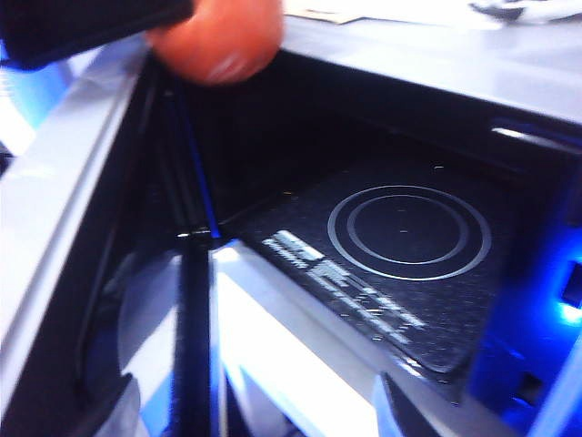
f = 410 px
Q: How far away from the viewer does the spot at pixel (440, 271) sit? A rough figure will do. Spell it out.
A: thirty-nine centimetres
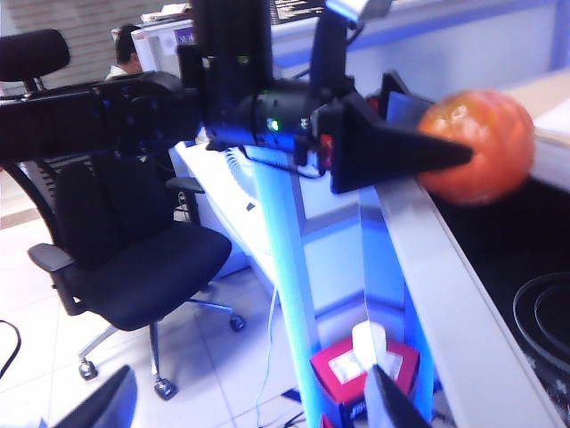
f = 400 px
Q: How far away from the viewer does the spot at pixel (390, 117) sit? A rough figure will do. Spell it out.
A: thirty-four centimetres
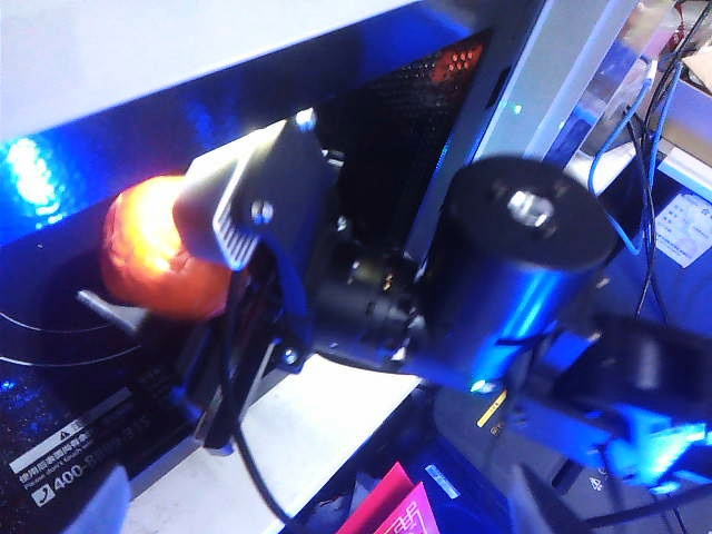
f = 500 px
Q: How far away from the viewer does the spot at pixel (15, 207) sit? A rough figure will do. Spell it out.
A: ten centimetres
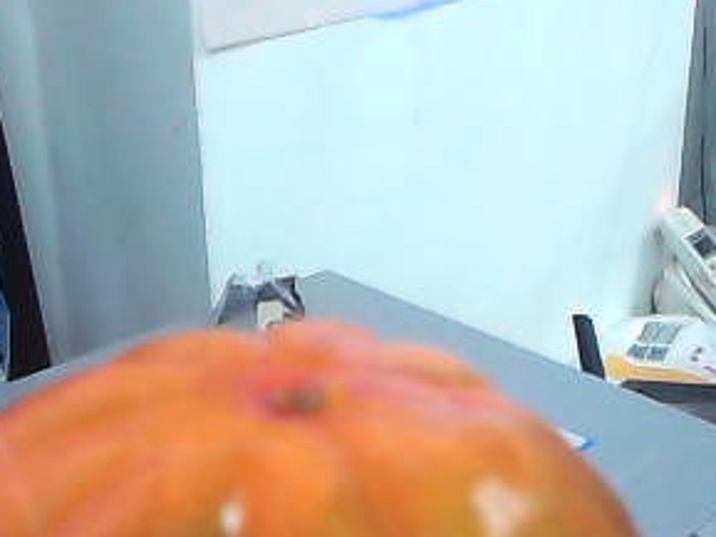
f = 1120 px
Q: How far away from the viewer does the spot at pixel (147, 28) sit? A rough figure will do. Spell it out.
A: seventy centimetres
